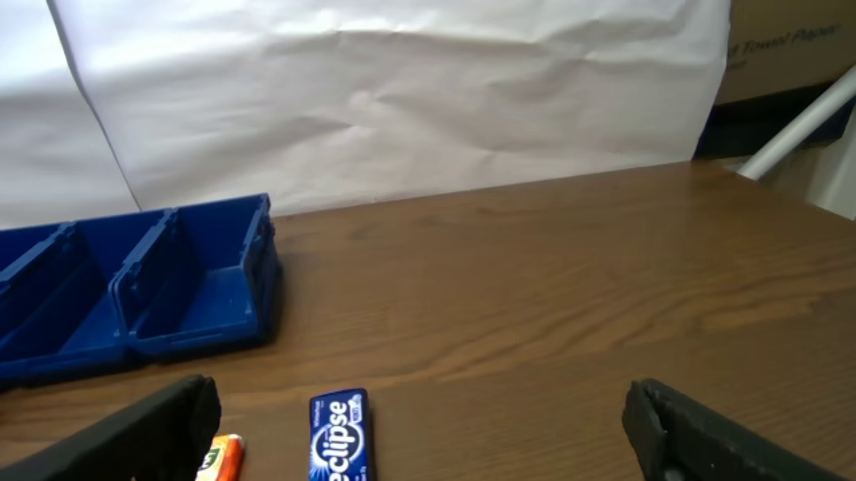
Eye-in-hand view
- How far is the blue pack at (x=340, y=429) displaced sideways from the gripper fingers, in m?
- 0.055m left
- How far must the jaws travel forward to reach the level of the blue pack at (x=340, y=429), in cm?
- 11.0cm
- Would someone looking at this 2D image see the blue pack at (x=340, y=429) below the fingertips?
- yes
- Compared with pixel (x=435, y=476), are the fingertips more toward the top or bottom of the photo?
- top
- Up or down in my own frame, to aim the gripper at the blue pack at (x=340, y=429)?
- down
